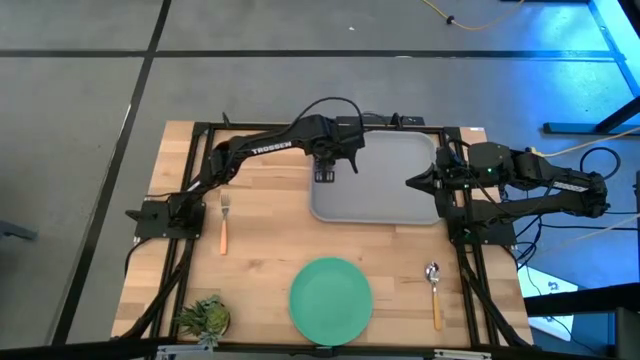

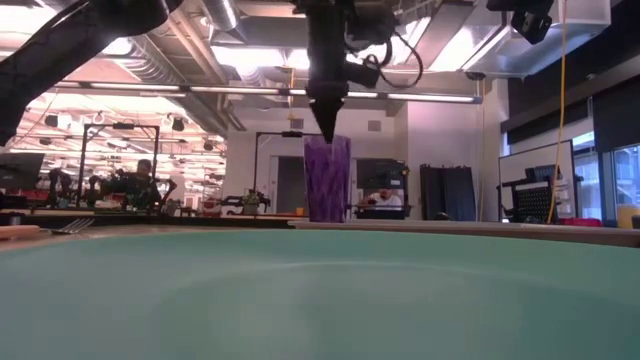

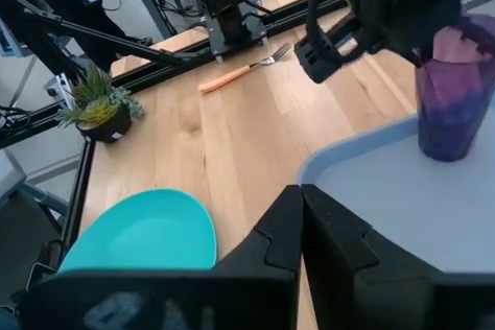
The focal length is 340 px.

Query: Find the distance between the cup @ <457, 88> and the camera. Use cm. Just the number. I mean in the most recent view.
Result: 32.7
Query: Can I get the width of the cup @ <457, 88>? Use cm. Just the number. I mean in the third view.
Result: 8.2
